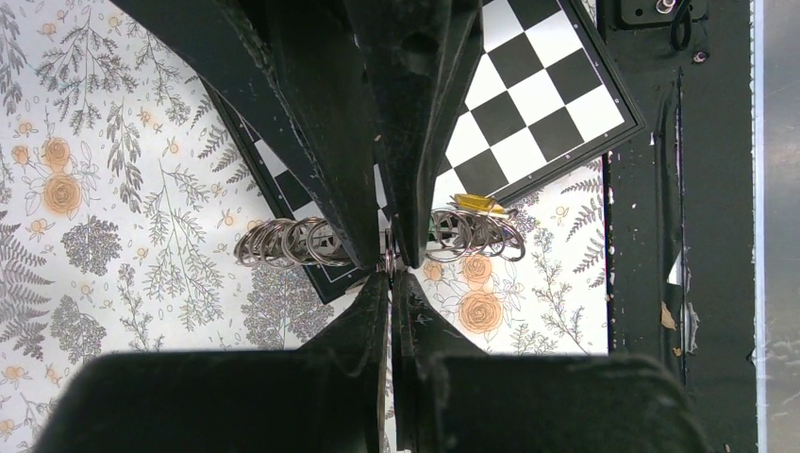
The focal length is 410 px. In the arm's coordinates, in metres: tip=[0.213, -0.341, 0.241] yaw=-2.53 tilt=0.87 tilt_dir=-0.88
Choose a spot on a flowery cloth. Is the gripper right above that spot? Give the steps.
Flowery cloth: pixel (131, 202)
Where the gripper would land: (420, 251)
Error right in the image ≈ -0.285 m
Error up in the image ≈ 0.045 m
Image right, in the arm's axes = (cos(yaw), sin(yaw)) = (cos(-2.53), sin(-2.53)) = (-0.819, -0.574)
Image up, in the arm's axes = (-sin(yaw), cos(yaw)) = (0.574, -0.819)
Move = error right × image right + error up × image up = -0.285 × (-0.819, -0.574) + 0.045 × (0.574, -0.819) = (0.259, 0.127) m
New position = tip + move = (0.213, -0.341) + (0.259, 0.127) = (0.472, -0.214) m
Length of the move = √(0.259² + 0.127²) = 0.288 m
Lined up (within 0.02 m)? 0.288 ≥ 0.02, so no
